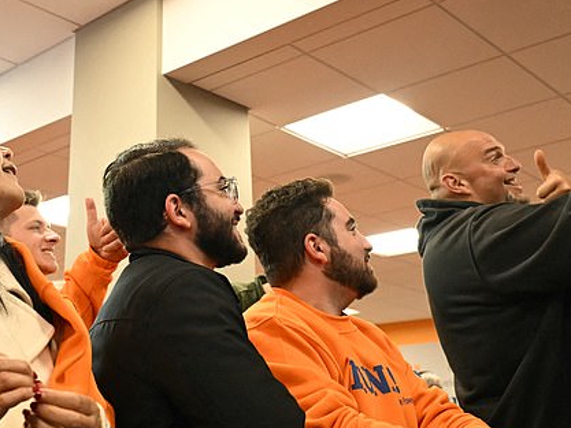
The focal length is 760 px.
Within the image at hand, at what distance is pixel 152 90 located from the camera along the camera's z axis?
11.1 ft

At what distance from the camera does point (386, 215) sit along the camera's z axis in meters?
6.16

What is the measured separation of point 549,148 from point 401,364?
3294mm

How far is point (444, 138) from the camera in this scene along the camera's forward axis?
2.03 meters

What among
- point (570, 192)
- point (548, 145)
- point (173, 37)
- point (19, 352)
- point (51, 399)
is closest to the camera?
point (51, 399)

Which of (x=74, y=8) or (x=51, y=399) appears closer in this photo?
(x=51, y=399)

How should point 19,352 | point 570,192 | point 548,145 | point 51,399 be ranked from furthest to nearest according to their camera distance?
point 548,145
point 570,192
point 19,352
point 51,399

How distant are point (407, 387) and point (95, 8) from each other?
2.58 metres

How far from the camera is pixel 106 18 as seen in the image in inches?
142

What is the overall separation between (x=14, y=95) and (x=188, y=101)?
117 centimetres

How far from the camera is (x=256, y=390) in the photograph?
1.04 m

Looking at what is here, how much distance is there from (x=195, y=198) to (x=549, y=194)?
0.83 m

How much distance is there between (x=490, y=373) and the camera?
1.63 m

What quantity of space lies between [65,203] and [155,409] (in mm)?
4633

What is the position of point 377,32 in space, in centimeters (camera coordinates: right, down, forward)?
(38, -76, 317)

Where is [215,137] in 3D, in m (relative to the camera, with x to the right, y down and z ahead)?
(-0.33, -0.37, 3.62)

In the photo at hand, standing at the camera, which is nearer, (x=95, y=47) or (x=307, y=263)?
(x=307, y=263)

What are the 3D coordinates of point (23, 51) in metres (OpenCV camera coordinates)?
(-1.35, -0.84, 3.92)

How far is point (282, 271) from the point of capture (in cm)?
179

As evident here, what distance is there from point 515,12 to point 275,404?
251 centimetres

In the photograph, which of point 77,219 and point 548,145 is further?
point 548,145

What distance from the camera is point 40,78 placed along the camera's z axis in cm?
394

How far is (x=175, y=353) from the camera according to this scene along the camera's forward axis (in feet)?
3.54
